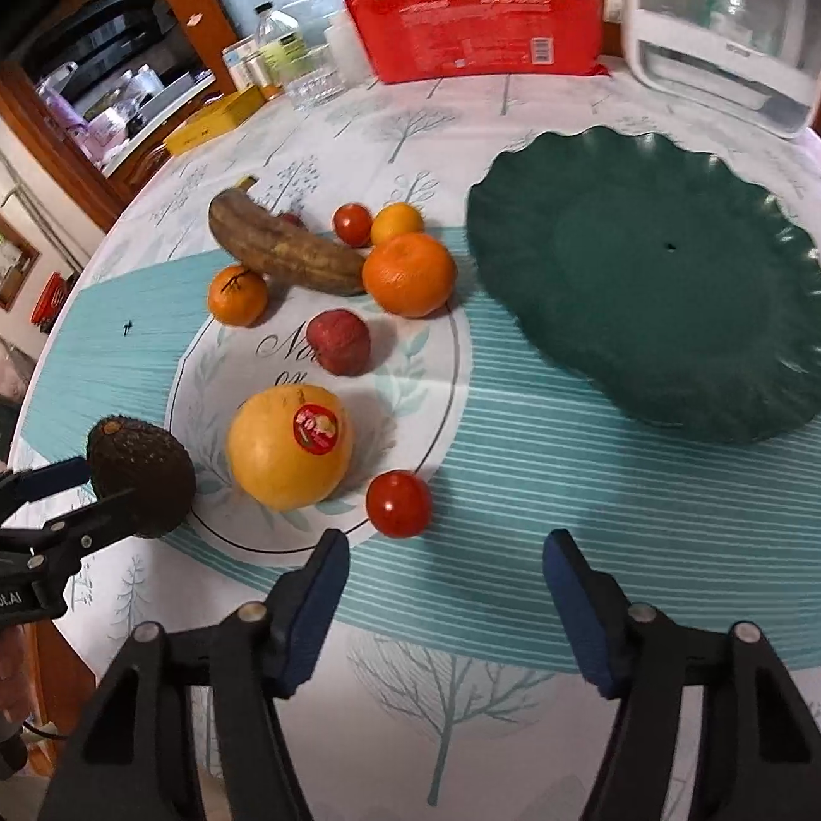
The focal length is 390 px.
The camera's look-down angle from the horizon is 63°.
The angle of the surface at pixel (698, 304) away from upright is 89°.
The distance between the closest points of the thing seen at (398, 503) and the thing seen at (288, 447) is 12 mm.
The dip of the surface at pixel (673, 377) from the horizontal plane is 23°.
